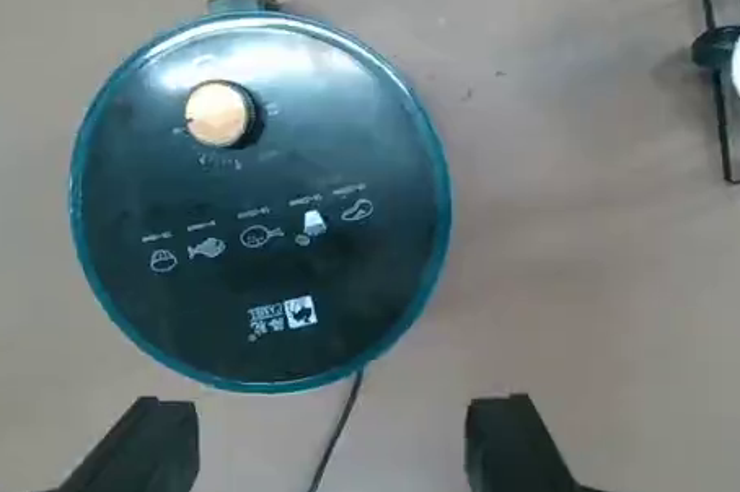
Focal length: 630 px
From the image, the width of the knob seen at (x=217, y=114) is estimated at 0.033 metres.
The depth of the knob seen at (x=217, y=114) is 0.314 metres.
